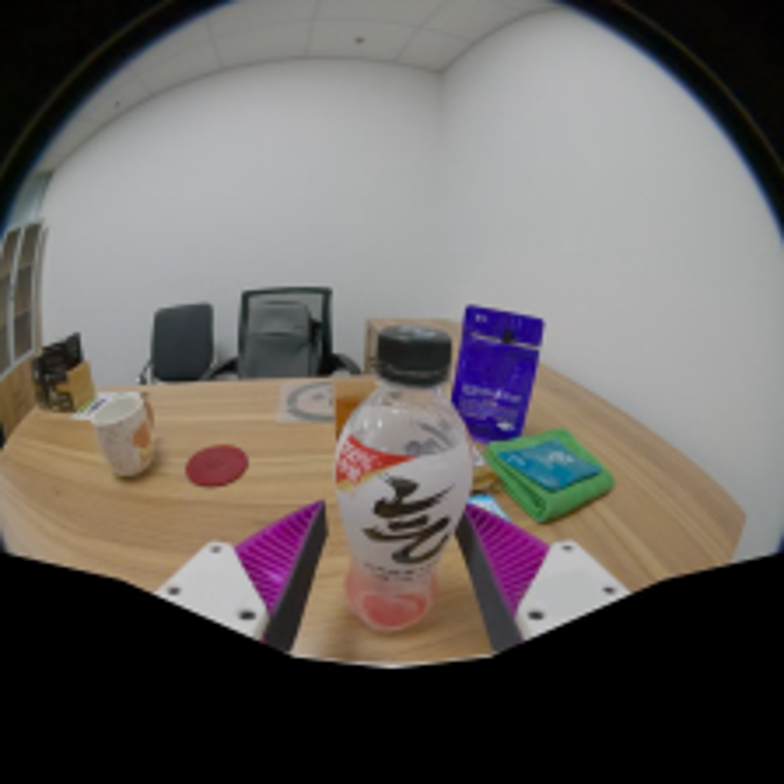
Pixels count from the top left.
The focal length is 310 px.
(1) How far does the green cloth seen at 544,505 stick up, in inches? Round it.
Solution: 1
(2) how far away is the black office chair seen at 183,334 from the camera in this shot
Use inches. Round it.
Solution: 49
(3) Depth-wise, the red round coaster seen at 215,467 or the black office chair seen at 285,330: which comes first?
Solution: red round coaster
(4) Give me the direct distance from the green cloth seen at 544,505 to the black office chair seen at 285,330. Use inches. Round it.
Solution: 43
